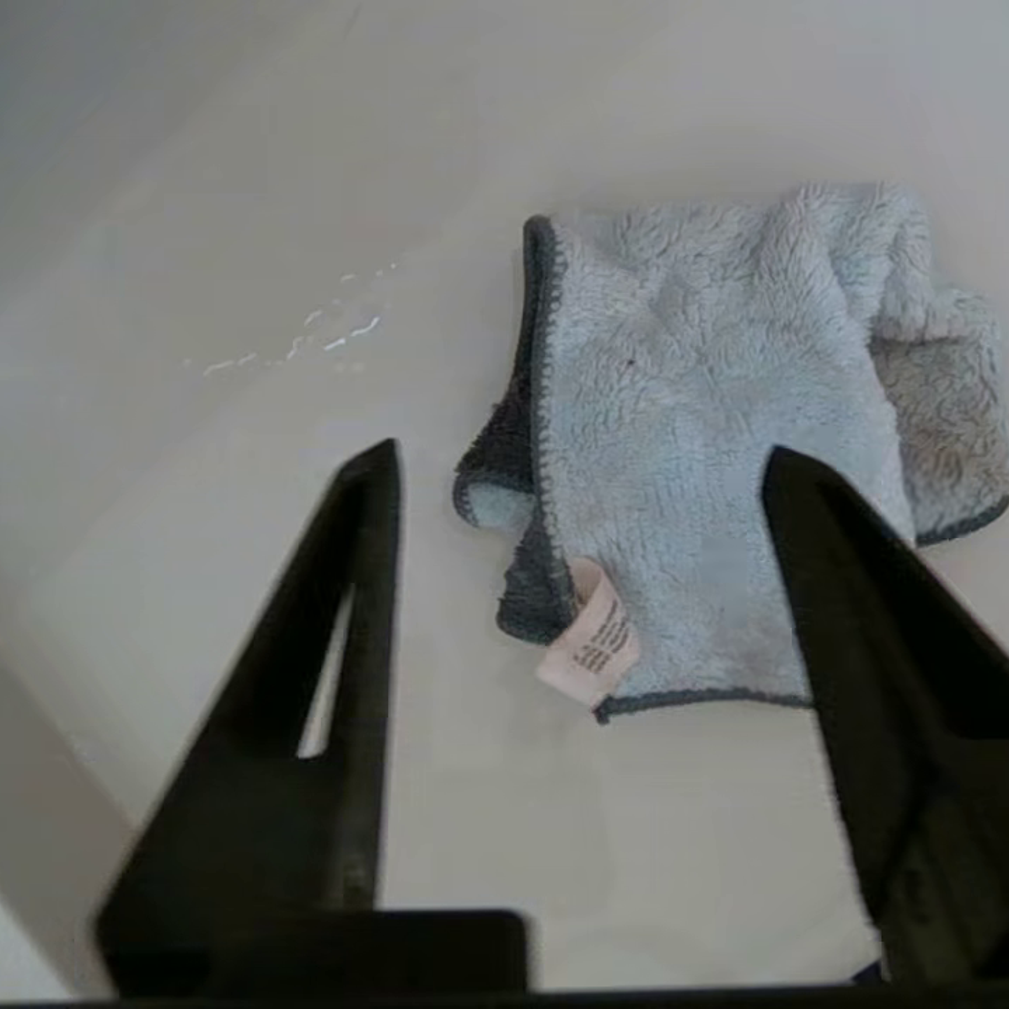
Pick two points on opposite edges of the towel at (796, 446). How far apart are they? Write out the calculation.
Real size ≈ 15.5 cm
Edges: (453, 486), (1005, 423)
Apparent size = √((1005 − 453)² + (486 − 423)²) = 556 px
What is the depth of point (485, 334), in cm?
27.8
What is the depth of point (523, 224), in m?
0.274
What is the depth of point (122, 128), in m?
0.289
